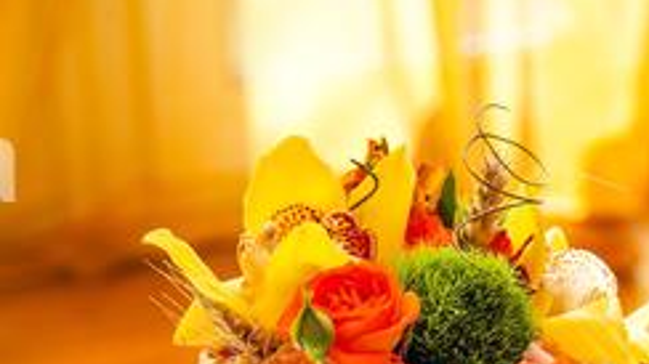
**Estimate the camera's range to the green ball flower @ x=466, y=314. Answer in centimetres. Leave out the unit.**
95.2

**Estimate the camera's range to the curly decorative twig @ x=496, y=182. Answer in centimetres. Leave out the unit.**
98.0

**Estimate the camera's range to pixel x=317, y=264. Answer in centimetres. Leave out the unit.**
95.2

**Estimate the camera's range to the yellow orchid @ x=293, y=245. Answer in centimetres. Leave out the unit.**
95.0

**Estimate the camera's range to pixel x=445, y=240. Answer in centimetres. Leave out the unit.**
99.0

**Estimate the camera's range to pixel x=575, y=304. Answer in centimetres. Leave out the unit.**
99.0

